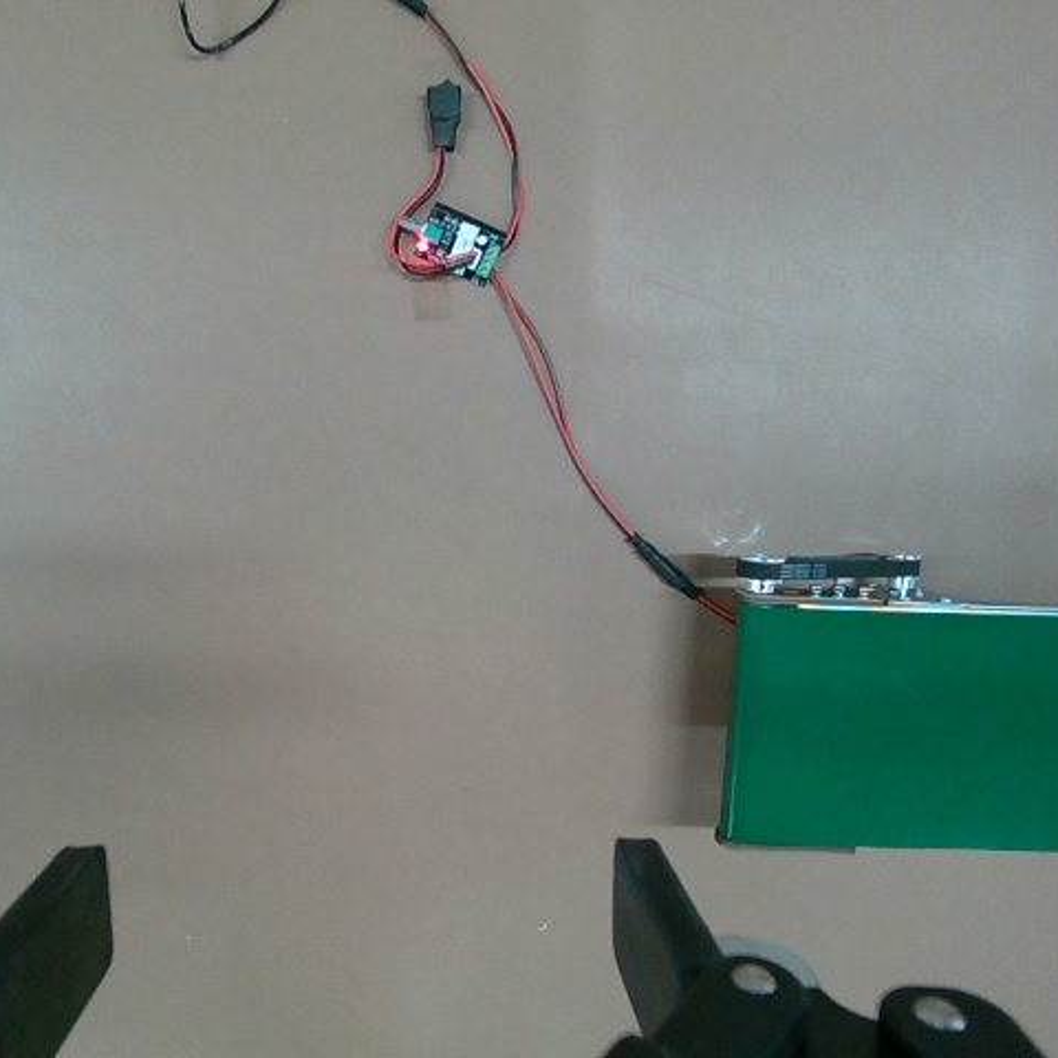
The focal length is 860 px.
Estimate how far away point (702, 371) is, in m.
0.547
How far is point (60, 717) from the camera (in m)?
0.581
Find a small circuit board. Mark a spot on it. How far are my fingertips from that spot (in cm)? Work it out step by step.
Where the fingertips would meet: pixel (367, 861), depth ≈ 16.4 cm
Small circuit board: pixel (455, 236), depth ≈ 52.5 cm
Forward = object depth - fingertip depth = 52.5 - 16.4 = 36.1 cm
Right of the fingertips ≈ 3.1 cm
Down from the fingertips ≈ -24.8 cm
Straight-line distance = √(forward² + right² + down²) = √(36.1² + 3.1² + (-24.8)²) = 43.9 cm
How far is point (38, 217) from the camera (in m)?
0.536
